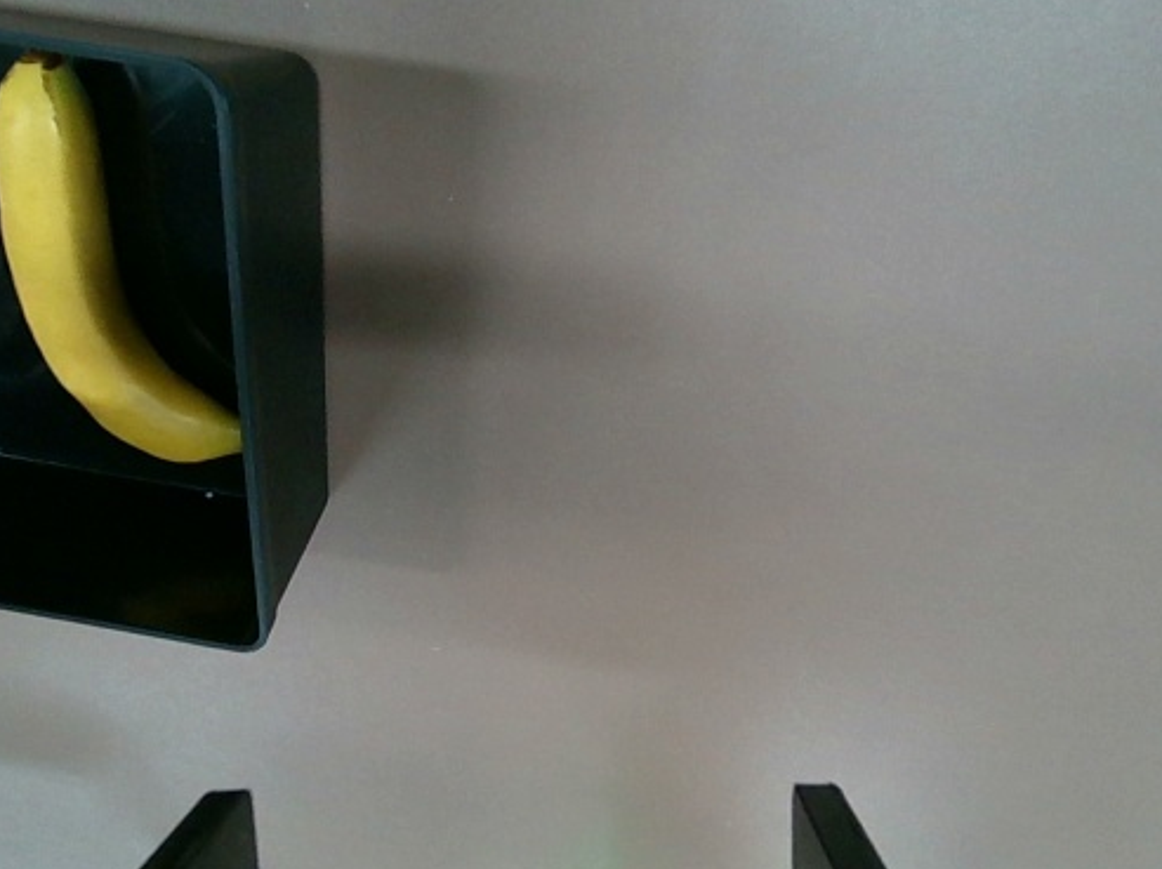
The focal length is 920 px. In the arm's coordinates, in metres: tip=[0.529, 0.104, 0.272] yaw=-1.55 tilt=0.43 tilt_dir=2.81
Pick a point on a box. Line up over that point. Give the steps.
Box: at (286, 328)
Where the gripper would land: (647, 302)
Gap right in the image ~ -0.142 m
Gap up in the image ~ 0.003 m
Image right, in the arm's axes = (cos(yaw), sin(yaw)) = (cos(-1.55), sin(-1.55)) = (0.021, -1.000)
Image up, in the arm's axes = (-sin(yaw), cos(yaw)) = (1.000, 0.021)
Move = gap right * image right + gap up * image up = -0.142 * (0.021, -1.000) + 0.003 * (1.000, 0.021) = (0.000, 0.142) m
Target = tip + move = (0.529, 0.104) + (0.000, 0.142) = (0.529, 0.246) m
Length of the move = sqrt(0.000**2 + 0.142**2) = 0.142 m
Lined up to begin with (within 0.02 m)? 0.142 >= 0.02, so no
